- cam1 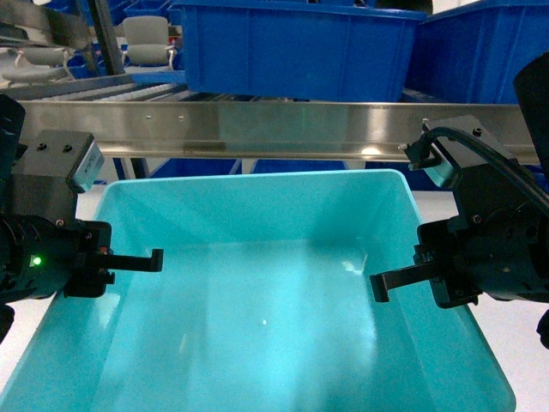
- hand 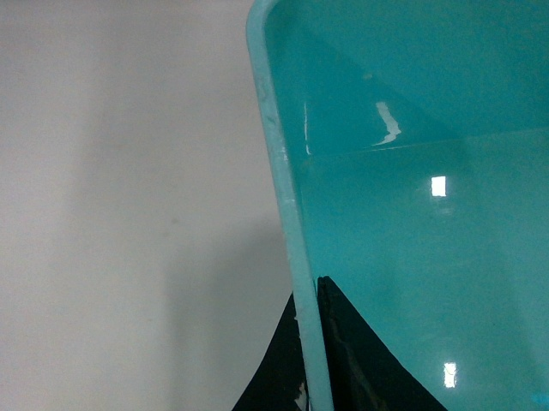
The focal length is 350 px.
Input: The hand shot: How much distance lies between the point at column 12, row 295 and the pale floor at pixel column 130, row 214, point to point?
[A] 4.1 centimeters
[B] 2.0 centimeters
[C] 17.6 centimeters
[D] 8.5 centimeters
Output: D
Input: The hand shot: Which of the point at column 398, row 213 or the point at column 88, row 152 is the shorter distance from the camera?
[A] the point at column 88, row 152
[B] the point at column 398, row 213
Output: B
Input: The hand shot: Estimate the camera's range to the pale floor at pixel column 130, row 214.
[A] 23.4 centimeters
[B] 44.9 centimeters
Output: A
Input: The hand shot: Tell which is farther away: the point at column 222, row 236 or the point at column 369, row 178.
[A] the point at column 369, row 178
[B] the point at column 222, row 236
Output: B
